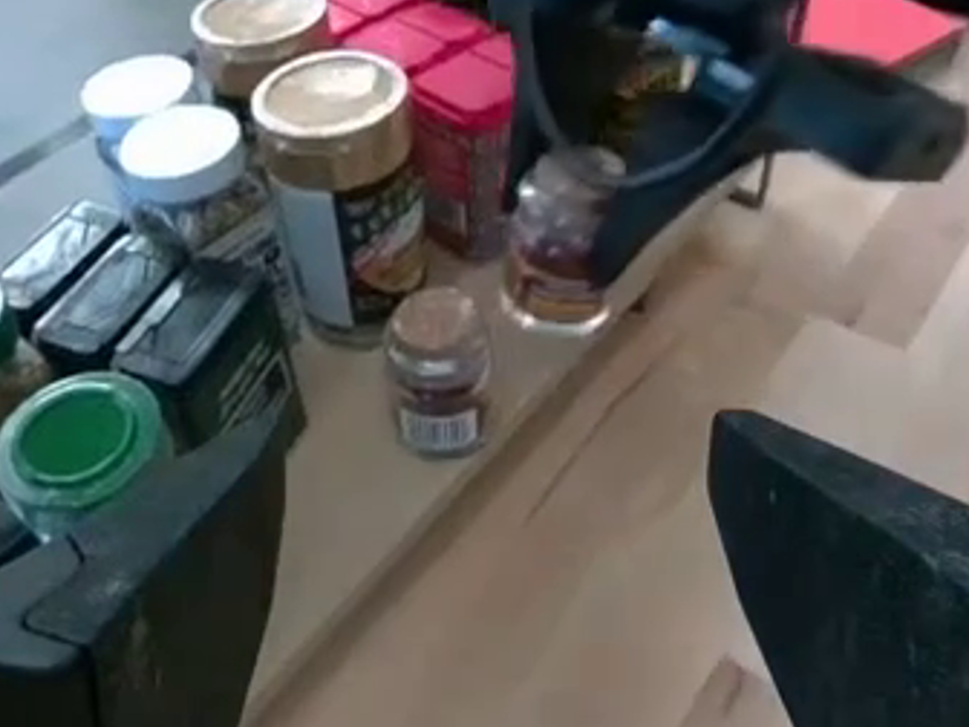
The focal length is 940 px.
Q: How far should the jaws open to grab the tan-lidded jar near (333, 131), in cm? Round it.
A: ~5 centimeters
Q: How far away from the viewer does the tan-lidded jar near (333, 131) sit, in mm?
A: ~324 millimeters
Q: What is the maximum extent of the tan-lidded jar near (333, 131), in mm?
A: ~119 millimeters
